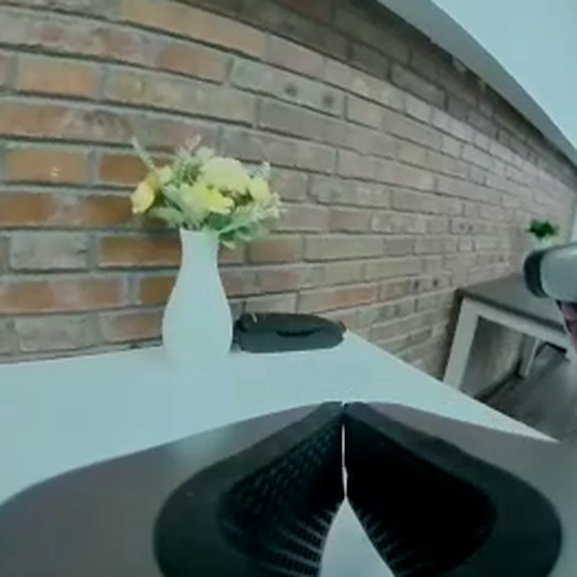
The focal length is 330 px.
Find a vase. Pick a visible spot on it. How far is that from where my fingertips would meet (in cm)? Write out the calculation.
Where the fingertips would meet: pixel (359, 396), depth ≈ 11.0 cm
Vase: pixel (196, 330), depth ≈ 43.7 cm
Ahead = object depth − fingertip depth = 43.7 − 11.0 = 32.7 cm
Right of the fingertips ≈ -20.6 cm
Down from the fingertips ≈ 6.7 cm
Straight-line distance = √(ahead² + right² + down²) = √(32.7² + (-20.6)² + 6.7²) = 39.2 cm
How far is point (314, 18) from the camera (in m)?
0.550
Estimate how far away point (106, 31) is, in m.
0.351
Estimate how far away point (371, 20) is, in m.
0.633
